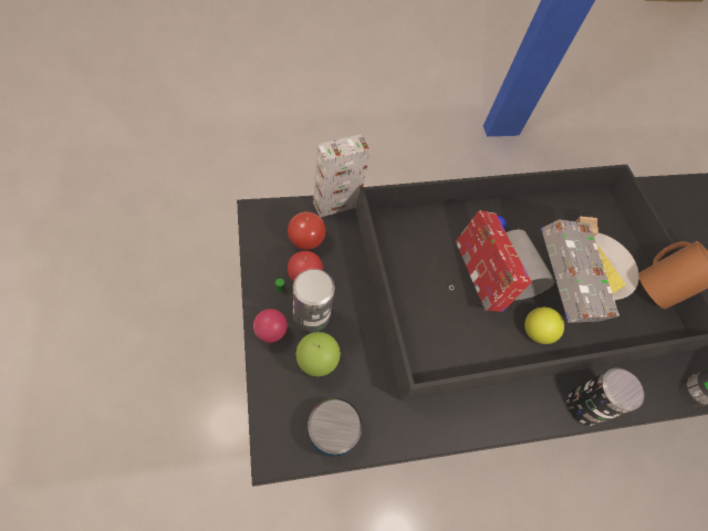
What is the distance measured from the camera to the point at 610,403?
0.744m

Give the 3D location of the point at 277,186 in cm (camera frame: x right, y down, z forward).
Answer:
(-29.4, -30.3, 185.9)

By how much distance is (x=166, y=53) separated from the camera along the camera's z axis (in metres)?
2.150

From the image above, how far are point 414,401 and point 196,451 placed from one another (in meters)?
0.825

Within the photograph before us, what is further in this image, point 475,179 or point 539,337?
point 475,179

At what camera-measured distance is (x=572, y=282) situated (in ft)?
2.753

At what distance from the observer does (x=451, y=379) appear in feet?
2.539

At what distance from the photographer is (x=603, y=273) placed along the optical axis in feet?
2.889

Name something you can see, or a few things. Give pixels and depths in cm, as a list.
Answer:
- box (492,261): 87.1 cm
- mug (677,273): 88.1 cm
- ball (270,325): 80.6 cm

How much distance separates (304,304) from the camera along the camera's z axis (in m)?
0.767

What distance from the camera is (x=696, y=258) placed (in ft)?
2.829

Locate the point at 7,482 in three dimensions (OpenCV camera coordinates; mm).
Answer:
(-914, 573, 1282)

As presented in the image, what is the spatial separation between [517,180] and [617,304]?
1.043 ft

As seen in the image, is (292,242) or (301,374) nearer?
(301,374)

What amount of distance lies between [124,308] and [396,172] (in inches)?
44.03

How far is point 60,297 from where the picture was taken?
1.547 meters

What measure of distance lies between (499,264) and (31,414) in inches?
52.78

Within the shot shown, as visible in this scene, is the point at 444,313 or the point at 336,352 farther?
the point at 444,313
